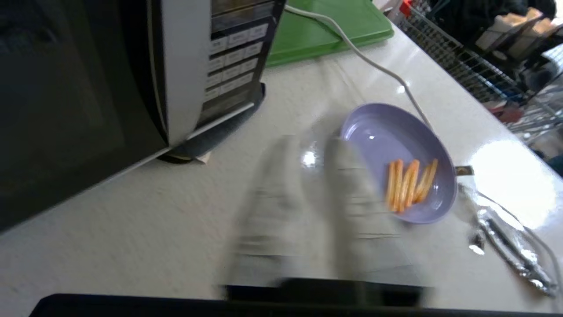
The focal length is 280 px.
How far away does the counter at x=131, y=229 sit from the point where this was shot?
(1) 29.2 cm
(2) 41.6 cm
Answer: (1)
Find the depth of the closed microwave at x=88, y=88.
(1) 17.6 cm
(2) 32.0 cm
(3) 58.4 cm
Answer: (1)
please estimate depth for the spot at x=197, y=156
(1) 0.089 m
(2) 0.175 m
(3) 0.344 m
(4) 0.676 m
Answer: (3)
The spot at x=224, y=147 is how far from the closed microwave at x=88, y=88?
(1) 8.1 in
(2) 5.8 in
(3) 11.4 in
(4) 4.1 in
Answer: (1)
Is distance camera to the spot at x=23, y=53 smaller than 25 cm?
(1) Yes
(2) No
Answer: (1)
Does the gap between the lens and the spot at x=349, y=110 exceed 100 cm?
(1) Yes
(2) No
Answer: (2)
